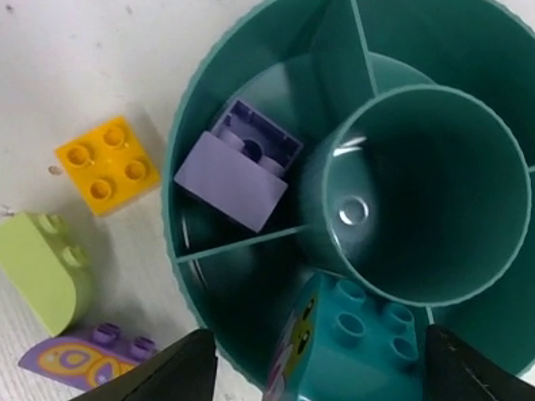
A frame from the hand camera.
1. Determine whether the small round teal plastic dish at pixel (350, 37) is within 18 cm of the end-effector fingertips.
yes
